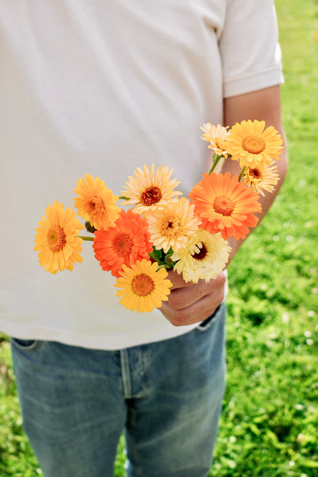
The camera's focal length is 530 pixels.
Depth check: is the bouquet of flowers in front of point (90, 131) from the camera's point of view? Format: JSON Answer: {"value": true}
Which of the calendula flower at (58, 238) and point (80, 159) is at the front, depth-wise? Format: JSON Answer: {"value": "calendula flower at (58, 238)"}
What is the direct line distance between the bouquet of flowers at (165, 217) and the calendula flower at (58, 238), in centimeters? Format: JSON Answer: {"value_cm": 11.3}
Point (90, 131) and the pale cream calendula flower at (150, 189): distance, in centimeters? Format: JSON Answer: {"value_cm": 25.3}
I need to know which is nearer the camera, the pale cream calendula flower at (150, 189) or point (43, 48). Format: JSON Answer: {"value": "pale cream calendula flower at (150, 189)"}
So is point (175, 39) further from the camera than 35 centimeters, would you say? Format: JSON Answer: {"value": true}
